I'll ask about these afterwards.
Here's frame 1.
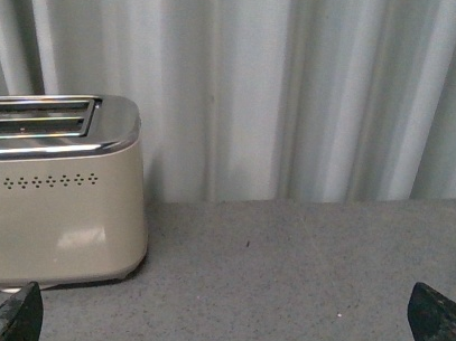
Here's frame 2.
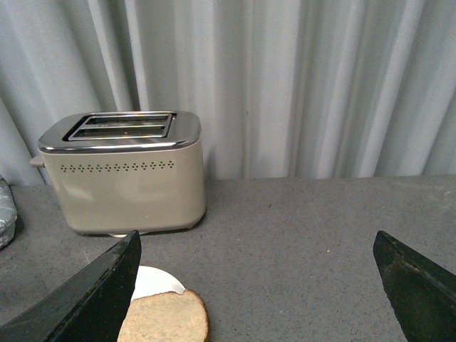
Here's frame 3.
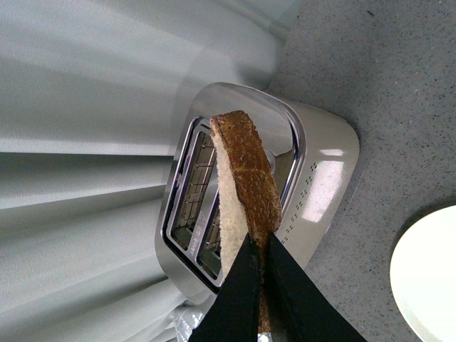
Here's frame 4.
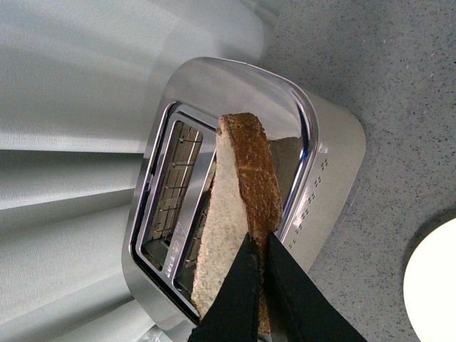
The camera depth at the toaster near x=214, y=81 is nine inches.
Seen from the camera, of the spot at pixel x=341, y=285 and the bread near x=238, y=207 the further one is the spot at pixel x=341, y=285.
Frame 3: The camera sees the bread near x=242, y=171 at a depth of four inches.
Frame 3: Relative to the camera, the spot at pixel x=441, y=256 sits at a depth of thirteen inches.
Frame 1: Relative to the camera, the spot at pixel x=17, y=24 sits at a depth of twenty-two inches.
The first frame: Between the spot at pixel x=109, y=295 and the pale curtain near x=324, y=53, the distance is seventeen inches.
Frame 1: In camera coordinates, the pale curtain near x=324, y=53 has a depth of twenty-five inches.
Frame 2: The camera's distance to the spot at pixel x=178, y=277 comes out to seventeen inches.
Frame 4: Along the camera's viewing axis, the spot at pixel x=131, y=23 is eleven inches out.
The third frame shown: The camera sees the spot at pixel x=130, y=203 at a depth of seventeen inches.
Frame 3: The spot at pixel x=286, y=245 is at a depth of twelve inches.
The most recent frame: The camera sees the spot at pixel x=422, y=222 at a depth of twelve inches.
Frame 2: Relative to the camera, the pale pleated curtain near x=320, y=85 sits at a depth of twenty-four inches.
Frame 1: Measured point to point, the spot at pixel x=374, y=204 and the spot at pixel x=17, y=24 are twenty-two inches apart.
